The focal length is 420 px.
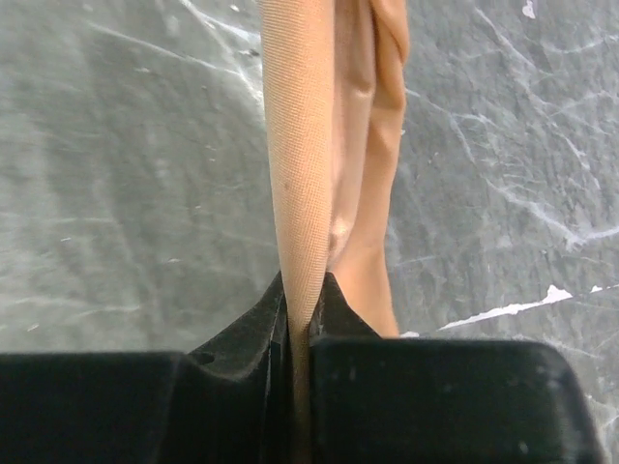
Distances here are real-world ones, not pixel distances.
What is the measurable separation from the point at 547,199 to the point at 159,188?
0.717 feet

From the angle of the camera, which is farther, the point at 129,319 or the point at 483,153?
the point at 483,153

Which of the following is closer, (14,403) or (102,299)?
(14,403)

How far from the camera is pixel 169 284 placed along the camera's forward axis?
0.537ft

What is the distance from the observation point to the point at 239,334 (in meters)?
0.09

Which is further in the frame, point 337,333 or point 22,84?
point 22,84

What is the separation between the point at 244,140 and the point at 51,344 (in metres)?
0.10

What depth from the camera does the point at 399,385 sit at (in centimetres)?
3.1

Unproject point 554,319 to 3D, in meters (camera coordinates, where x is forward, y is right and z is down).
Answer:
(0.240, 0.144, 0.051)

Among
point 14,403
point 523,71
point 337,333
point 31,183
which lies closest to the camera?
point 14,403

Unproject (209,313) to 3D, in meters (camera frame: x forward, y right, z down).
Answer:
(0.168, -0.040, 0.032)

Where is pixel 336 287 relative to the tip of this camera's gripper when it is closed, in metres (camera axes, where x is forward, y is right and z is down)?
(-0.023, 0.008, -0.001)

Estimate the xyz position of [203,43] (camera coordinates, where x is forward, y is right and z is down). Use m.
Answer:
(0.177, -0.045, -0.080)

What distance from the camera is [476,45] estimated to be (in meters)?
0.24

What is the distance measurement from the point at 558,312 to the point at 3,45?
29.4 cm

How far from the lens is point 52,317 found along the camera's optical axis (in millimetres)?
148

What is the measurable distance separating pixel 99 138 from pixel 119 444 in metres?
0.15

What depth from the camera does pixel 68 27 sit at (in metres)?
0.16

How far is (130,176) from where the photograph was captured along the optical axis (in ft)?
0.53

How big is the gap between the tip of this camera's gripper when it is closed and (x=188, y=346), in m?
0.06

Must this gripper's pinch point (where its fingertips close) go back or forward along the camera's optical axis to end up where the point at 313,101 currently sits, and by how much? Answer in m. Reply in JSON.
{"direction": "back", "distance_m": 0.049}

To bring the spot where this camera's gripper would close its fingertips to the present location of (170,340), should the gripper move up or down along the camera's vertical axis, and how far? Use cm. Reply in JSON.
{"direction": "down", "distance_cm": 2.4}

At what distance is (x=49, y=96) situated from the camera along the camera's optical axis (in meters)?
0.15

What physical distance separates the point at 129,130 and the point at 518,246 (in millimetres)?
208

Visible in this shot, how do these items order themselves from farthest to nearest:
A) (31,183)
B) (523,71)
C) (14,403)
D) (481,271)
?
(523,71) > (481,271) > (31,183) > (14,403)

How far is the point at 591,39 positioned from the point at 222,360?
0.33m

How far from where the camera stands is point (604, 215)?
266mm
